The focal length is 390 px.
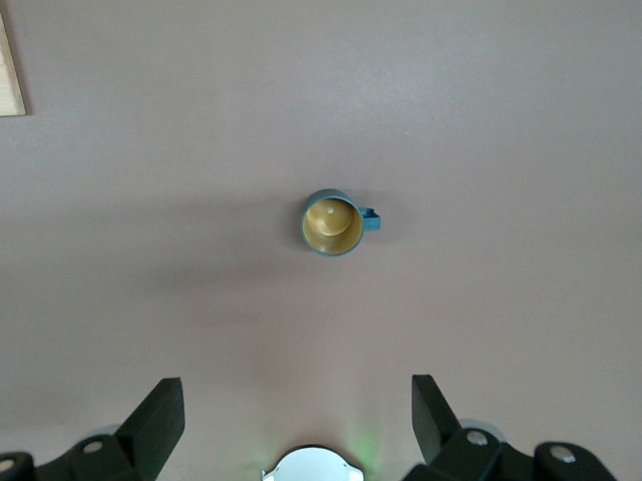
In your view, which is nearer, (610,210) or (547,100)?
(547,100)

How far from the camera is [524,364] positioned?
0.671 metres

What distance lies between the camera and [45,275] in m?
0.622

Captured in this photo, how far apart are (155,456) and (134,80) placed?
55.3 centimetres

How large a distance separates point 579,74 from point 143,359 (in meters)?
0.811

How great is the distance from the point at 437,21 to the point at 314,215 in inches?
12.43

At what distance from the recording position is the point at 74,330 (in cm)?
64.9

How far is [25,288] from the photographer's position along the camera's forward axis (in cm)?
62.8

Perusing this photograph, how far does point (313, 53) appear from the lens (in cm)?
53.4

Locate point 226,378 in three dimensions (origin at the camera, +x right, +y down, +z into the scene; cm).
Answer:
(-17.0, 23.9, 67.7)

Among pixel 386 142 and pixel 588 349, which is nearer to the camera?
pixel 386 142

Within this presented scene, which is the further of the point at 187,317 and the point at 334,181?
the point at 187,317

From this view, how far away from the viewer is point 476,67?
539 mm

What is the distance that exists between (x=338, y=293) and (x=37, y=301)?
1.630ft

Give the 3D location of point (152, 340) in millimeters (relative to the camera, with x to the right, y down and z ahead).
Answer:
(-289, 167, 655)

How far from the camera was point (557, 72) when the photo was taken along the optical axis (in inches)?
21.31

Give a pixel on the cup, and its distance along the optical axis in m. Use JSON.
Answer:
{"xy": [332, 223], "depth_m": 0.575}

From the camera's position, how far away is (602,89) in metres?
0.548
